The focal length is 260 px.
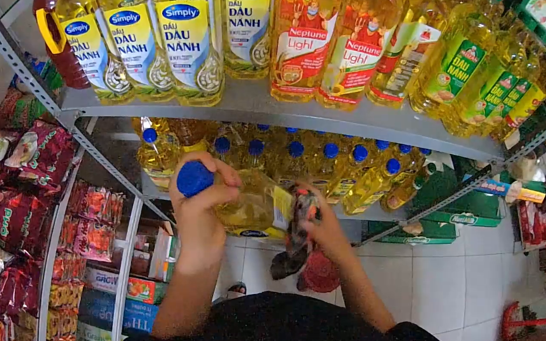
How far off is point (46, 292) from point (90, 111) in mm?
409

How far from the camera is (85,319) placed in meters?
0.795

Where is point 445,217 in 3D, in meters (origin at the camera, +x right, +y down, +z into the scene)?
(0.952, 0.237, 1.204)

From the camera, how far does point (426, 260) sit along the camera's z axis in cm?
129.1

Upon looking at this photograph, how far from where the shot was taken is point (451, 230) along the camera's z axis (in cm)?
125.0

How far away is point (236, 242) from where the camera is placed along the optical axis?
130.0 cm

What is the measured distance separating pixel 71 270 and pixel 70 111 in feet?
1.923

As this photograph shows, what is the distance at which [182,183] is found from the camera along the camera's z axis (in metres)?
0.235

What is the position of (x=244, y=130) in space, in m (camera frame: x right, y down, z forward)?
(-0.067, -0.098, 0.630)

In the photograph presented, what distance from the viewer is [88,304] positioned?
82.3 centimetres

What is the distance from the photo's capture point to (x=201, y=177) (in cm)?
23.4

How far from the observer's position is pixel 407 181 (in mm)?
728

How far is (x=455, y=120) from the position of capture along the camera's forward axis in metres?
0.407

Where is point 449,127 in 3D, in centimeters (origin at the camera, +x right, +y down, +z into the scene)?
(34.0, -8.6, 41.7)

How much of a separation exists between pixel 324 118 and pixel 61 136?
510 millimetres
